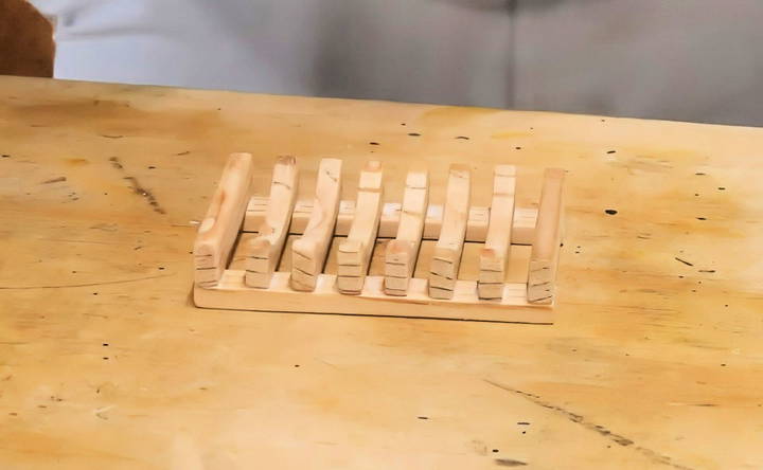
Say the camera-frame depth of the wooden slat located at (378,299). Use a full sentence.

In camera coordinates, the wooden slat located at (378,299) has a depth of 50.7 cm.

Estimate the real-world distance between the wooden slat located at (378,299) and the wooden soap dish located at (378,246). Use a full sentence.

The distance of the wooden slat located at (378,299) from the wooden soap dish located at (378,246) is about 3.7 cm.

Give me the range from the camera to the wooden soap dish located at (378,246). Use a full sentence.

The range from the camera to the wooden soap dish located at (378,246) is 54.0 cm.

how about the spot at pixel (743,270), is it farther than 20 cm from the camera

yes

